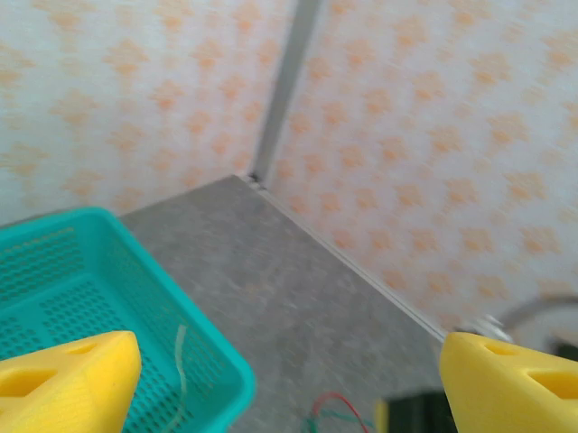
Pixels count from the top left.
Input: quick q: the spot at pixel (431, 116) under 30 cm from the cam? Answer yes or no.
Output: no
Input: Please tell me the depth of the spot at pixel (127, 420) as seen from the camera. (Unit: centimetres) Number only.
Output: 41.1
Input: Depth reading at the spot at pixel (85, 406), in centimetres? Number only.
Output: 7.2
Input: Has the spot at pixel (87, 153) got more than 80 cm of space between it and the camera? Answer yes or no.
Output: no
